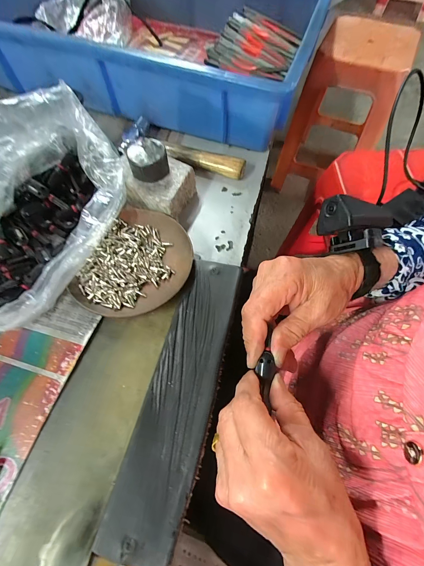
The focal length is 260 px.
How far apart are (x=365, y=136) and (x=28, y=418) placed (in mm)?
1234

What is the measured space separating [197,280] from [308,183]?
109.1 cm

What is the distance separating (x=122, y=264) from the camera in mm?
238

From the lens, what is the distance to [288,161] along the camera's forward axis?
112.3 cm

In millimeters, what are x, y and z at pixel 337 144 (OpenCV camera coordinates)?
(650, -692, 1424)

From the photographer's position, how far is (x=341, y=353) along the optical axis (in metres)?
0.24

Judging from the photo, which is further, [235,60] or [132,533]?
[235,60]

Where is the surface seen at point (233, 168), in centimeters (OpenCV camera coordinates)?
(2.5, -12.4, 30.8)

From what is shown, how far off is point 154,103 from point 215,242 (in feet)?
0.63

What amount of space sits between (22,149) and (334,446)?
378mm

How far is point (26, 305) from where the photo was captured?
20.1cm

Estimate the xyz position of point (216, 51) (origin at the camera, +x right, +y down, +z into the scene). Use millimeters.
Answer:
(7, -307, 392)

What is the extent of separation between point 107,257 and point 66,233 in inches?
2.41

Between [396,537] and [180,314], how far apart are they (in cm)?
20.2

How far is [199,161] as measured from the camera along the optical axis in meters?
0.32

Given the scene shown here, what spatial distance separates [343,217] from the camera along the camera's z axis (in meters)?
0.22

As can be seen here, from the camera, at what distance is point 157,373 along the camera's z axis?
19.4cm

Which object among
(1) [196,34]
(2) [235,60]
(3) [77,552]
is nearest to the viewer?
(3) [77,552]

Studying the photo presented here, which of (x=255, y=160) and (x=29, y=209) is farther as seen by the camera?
(x=255, y=160)

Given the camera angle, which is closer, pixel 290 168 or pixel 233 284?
pixel 233 284

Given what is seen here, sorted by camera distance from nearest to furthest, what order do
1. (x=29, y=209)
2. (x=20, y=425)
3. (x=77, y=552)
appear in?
(x=77, y=552) → (x=20, y=425) → (x=29, y=209)

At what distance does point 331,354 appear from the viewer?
0.24 metres

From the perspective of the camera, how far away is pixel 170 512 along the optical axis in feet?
0.49
